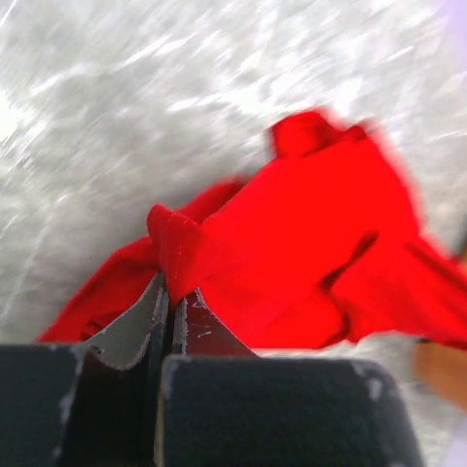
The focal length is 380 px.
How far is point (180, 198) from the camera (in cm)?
31.6
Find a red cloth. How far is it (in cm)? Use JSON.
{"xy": [307, 258], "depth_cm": 33.3}
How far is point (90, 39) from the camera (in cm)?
25.9
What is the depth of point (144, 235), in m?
0.304
